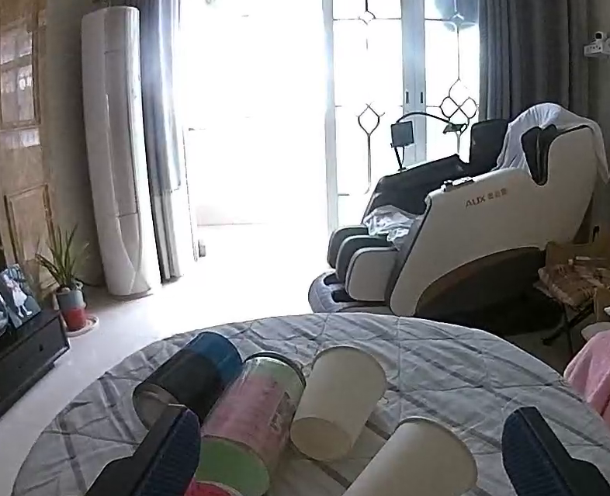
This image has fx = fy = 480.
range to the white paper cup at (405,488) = 0.26 m.
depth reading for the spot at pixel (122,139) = 2.54 m.
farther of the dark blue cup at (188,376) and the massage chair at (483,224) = The massage chair.
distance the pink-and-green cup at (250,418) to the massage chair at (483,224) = 1.62 m.
